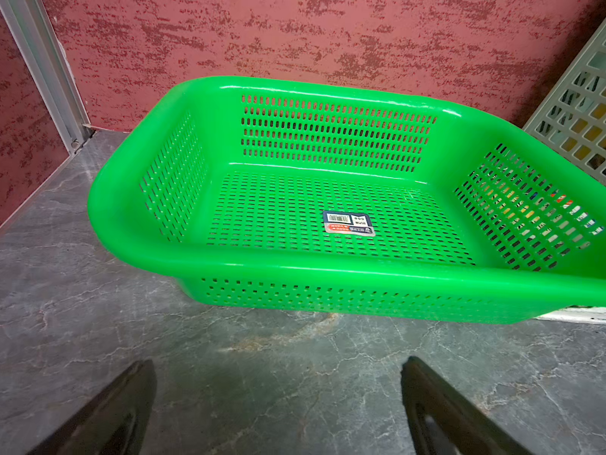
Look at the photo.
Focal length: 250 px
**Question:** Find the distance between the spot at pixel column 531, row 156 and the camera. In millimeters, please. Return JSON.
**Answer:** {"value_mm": 278}

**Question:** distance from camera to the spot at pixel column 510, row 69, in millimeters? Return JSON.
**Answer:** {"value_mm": 420}

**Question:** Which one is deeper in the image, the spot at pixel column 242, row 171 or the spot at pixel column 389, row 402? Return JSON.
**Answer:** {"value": "spot at pixel column 242, row 171"}

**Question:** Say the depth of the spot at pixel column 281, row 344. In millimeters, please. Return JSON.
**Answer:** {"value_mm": 195}

